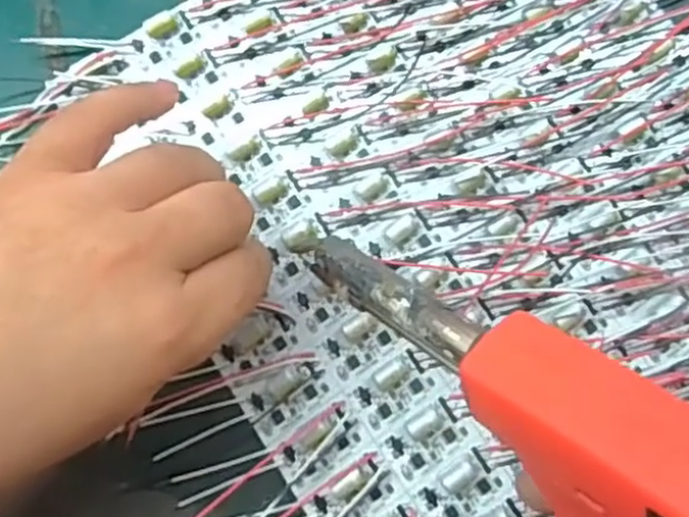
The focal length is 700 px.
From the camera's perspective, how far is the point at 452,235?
290 mm

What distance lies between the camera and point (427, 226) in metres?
0.292

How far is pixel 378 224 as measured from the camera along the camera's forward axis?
295 millimetres

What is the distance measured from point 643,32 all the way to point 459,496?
8.21 inches

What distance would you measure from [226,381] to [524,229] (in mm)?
133

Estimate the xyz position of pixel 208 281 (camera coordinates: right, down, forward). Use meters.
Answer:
(-0.041, 0.006, 0.235)

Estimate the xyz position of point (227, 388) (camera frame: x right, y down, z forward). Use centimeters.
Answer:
(-4.3, 4.8, 29.8)

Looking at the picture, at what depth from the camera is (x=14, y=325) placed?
8.44 inches

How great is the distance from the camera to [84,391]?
0.217 metres

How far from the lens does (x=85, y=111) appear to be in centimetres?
24.3

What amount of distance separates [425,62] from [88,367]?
0.576 ft

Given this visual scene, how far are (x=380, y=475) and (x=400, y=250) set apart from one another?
8.6cm

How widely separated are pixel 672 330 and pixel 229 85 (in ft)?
0.703

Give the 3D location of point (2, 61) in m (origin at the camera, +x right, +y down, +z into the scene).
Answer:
(-0.146, -0.088, 0.325)

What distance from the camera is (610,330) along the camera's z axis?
27.9 cm

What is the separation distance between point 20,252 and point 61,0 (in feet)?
0.524

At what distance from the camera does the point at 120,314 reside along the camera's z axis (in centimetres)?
21.5

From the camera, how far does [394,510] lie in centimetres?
28.5
